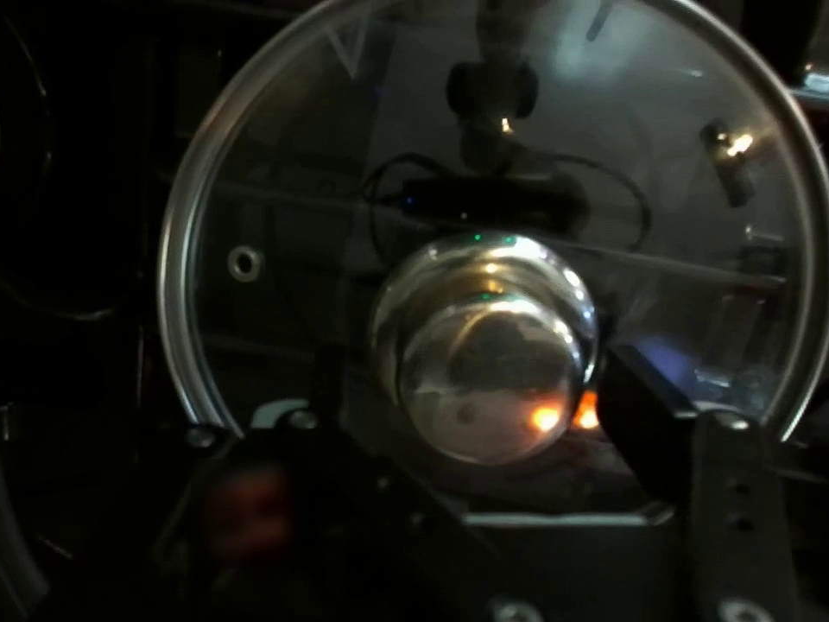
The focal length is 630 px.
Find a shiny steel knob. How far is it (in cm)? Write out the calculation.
Location: (482, 326)
Opposite edges: (414, 254), (563, 431)
Size in the image = sqrt((563 - 414)**2 + (431 - 254)**2) = 231 px
True size ~ 6.0 cm
Depth = focal length * true size / size in the image = 630 * 6.0 / 231 = 16.4 cm
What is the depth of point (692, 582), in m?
0.07
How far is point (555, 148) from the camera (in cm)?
17.7
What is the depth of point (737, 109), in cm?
16.7
